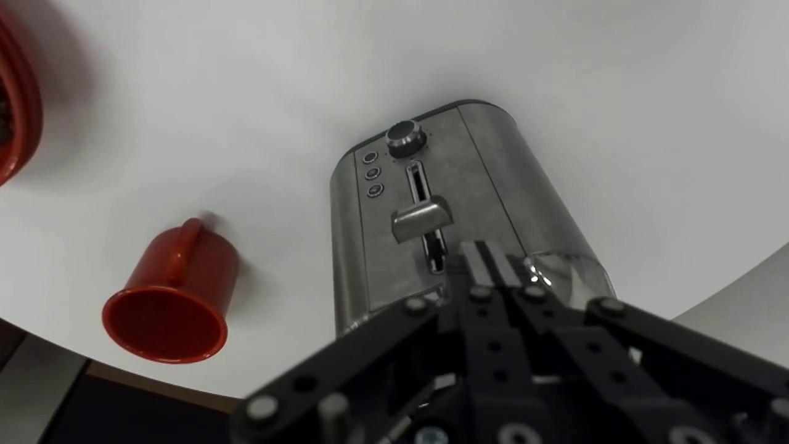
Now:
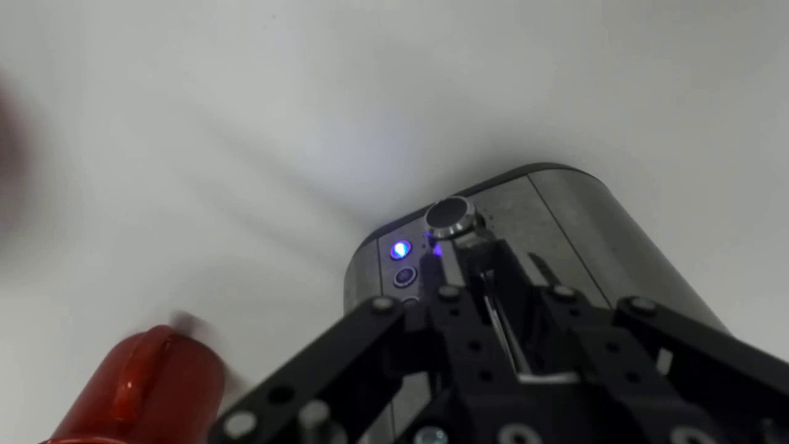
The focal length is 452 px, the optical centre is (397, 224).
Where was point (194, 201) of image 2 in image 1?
[219, 123]
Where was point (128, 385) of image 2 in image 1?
[177, 256]
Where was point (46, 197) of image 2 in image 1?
[108, 119]
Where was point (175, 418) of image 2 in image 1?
[210, 281]
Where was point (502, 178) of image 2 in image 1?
[441, 109]
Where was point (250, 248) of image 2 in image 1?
[260, 160]
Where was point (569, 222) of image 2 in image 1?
[478, 135]
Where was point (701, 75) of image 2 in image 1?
[575, 38]
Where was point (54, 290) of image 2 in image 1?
[109, 193]
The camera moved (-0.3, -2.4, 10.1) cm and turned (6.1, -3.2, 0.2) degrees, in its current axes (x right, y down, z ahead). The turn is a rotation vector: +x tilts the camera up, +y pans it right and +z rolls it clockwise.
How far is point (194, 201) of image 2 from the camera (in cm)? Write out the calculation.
Same point in image 1: (219, 123)
Lens distortion: small
With the camera's turn undone = (219, 123) rotated by (-6.1, 3.2, -0.2) degrees = (250, 175)
Disparity in x = 250 − 194 = 56 px
Pixels from centre = 250 − 397 = -147 px
Depth = (focal length × move right − pixels from centre × move ahead) / disparity = (452 × (-0.3) − (-147) × 10.1) / 56 = (-135.6 − (-1484.7)) / 56 = 1349.1 / 56 = 24.1 cm
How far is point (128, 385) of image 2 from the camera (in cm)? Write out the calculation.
Same point in image 1: (177, 256)
Lens distortion: small
With the camera's turn undone = (177, 256) rotated by (-6.1, 3.2, -0.2) degrees = (205, 304)
Disparity in y = 304 − 385 = -81 px
Pixels from centre = 304 − 224 = 80 px
Depth = (focal length × move down − pixels from centre × move ahead) / disparity = (452 × (-2.4) − 80 × 10.1) / (-81) = (-1084.8 − 808) / (-81) = -1892.8 / (-81) = 23.4 cm
